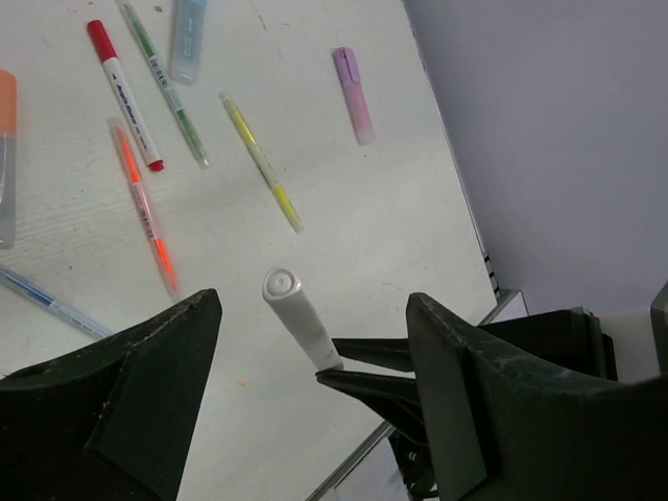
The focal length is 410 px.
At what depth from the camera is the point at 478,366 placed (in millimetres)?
80

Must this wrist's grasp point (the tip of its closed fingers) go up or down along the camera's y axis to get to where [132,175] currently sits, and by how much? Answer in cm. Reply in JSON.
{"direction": "up", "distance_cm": 8.0}

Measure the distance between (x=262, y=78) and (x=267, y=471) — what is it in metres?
0.389

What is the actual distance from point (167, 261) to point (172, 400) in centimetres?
25.1

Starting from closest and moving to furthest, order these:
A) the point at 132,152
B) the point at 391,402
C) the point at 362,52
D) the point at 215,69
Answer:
1. the point at 391,402
2. the point at 132,152
3. the point at 215,69
4. the point at 362,52

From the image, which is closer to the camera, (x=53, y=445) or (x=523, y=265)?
(x=53, y=445)

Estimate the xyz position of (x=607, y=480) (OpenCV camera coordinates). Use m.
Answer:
(0.033, 0.026, 0.047)

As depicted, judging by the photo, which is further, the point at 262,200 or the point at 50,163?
the point at 262,200

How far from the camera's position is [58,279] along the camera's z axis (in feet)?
0.960

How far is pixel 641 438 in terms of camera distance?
0.137 feet

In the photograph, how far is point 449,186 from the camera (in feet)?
2.046

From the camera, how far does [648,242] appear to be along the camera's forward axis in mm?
560

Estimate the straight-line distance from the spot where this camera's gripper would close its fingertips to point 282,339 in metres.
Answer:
0.270

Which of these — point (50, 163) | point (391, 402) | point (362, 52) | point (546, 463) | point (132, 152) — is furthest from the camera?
point (362, 52)

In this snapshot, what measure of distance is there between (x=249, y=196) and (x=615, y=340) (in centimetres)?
31.4

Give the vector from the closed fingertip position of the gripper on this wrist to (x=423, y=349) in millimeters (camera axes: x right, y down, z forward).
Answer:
(34, 11, -28)

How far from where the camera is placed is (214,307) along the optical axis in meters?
0.145

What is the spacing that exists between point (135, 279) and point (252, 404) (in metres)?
0.156

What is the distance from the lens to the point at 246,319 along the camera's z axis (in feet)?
1.263

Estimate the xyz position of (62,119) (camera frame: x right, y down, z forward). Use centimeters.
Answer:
(-19.8, -10.1, 30.3)

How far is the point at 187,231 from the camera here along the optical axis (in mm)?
357

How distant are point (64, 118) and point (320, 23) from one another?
315 millimetres

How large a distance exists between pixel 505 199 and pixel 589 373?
54.2cm

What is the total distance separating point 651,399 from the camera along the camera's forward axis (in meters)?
0.040

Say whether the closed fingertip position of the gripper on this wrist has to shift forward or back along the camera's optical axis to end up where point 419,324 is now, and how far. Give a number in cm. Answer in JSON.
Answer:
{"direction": "back", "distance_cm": 2.3}

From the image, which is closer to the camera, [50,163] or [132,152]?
[50,163]

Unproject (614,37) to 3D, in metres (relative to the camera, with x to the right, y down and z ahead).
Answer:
(0.354, -0.267, 0.498)
